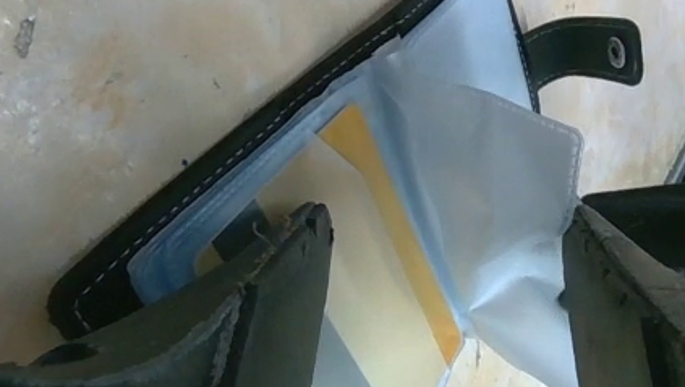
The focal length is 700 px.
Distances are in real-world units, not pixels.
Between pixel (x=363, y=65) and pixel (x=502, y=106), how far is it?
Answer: 3.6 cm
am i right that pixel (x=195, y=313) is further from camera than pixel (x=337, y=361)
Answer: no
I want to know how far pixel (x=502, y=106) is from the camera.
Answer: 14.9 cm
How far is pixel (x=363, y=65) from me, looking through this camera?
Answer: 16.6 cm
